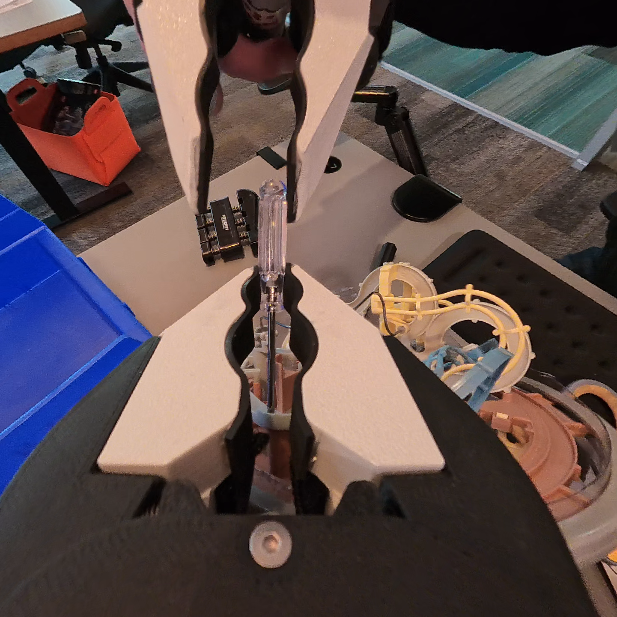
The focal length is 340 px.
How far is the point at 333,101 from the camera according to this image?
116mm

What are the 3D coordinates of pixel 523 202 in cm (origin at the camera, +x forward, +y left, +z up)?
(152.0, -86.5, 43.4)

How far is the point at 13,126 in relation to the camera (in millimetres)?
1048

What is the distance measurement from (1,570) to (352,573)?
0.05 m

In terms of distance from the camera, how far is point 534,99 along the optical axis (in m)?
1.92

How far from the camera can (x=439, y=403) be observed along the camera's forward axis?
0.259 ft

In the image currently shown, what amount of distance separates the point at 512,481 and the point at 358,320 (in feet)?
0.17

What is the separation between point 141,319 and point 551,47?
44.6 centimetres

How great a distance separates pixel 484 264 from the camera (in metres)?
0.34

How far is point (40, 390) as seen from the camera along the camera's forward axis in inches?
11.12

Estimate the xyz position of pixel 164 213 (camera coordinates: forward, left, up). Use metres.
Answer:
(0.400, 0.178, 0.115)

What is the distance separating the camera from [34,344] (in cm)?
30.4

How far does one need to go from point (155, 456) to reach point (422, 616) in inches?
1.86

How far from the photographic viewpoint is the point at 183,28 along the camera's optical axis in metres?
0.10

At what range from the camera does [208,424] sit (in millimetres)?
69

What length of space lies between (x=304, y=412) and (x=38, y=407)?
19.0 centimetres

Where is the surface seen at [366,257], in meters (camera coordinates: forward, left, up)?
(0.374, -0.057, 0.053)
